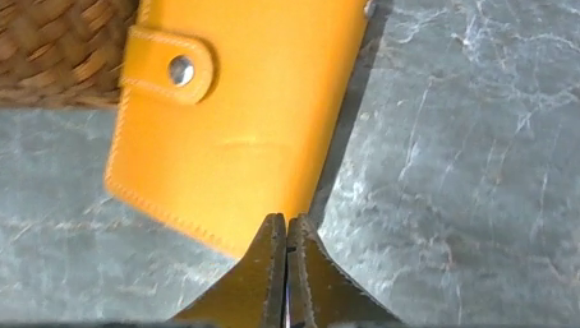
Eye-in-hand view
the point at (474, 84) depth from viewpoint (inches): 6.5
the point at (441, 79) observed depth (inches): 6.6
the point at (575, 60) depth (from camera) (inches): 6.0
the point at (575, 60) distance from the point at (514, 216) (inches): 1.9
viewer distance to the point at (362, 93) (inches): 7.0
